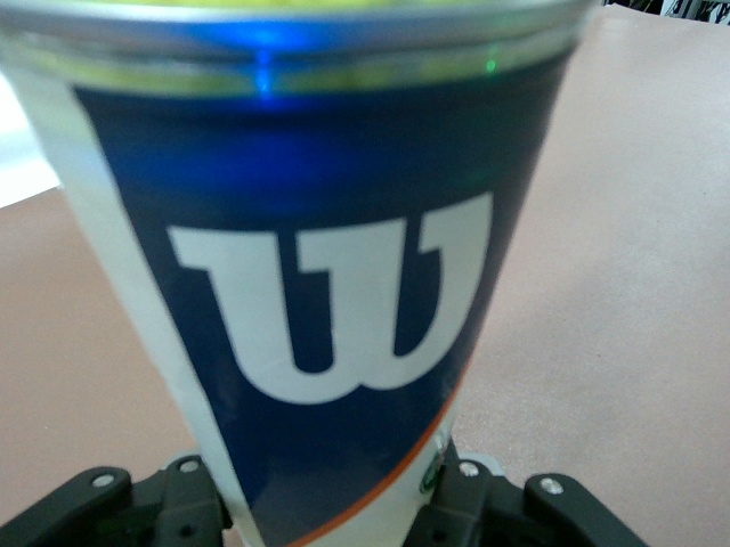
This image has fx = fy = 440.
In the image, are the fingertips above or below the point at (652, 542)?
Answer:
Above
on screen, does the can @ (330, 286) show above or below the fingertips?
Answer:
Above
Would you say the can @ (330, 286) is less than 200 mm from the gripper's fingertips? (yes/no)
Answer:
Yes
